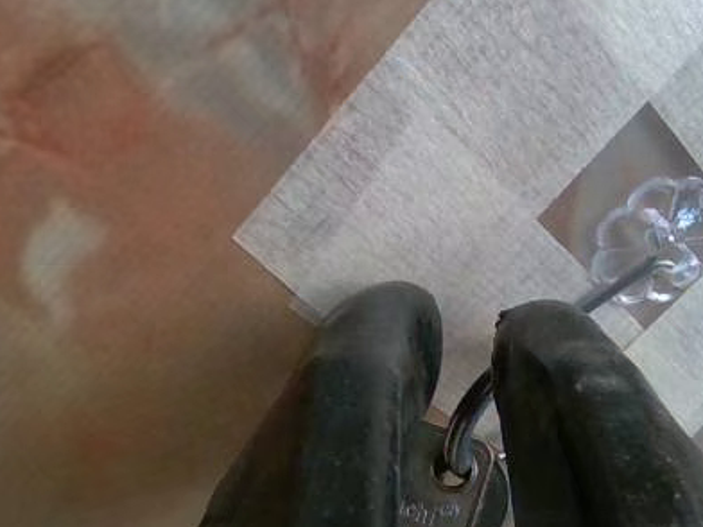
Q: Compute the depth of point (x=671, y=230) in camera coordinates. Answer in centimetres. Roughly is fine. Leave out the unit.
A: 12
Q: i need the depth for point (x=653, y=432)
Answer in centimetres. Roughly is fine. Leave out the unit.
A: 6
Q: Please tell me the depth of point (x=343, y=319) as seen from the camera. Answer in centimetres. Roughly is fine. Leave out the unit.
A: 10
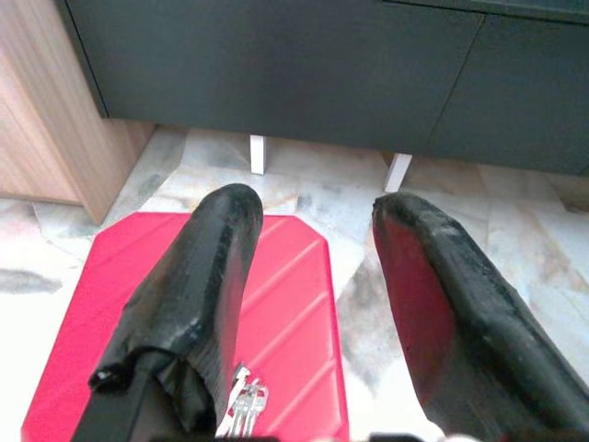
Q: Compute the depth of point (x=107, y=353) in camera coordinates. Answer in centimetres. Roughly is fine. Leave out the unit.
A: 6
Q: i need the depth for point (x=445, y=278)
Answer in centimetres. Roughly is fine. Leave out the unit.
A: 6
Q: Please tell me the depth of point (x=45, y=319) as seen from the camera. Answer in centimetres. Roughly is fine. Leave out the unit.
A: 78
